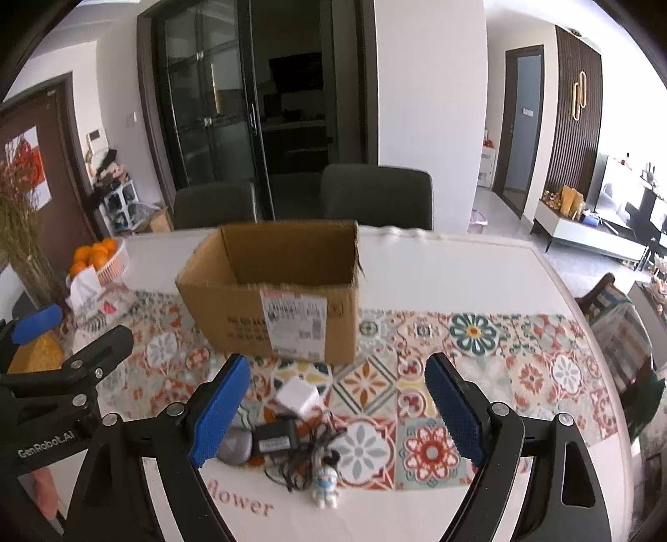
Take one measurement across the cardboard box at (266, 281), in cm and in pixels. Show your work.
Actual size ≈ 20.2 cm
Opposite edges: (266, 356), (267, 222)
Size in pixels = sqrt((267 - 266)^2 + (356 - 222)^2) = 134 px
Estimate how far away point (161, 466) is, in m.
0.045
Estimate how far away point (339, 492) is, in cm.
22.8
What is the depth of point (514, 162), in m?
2.619
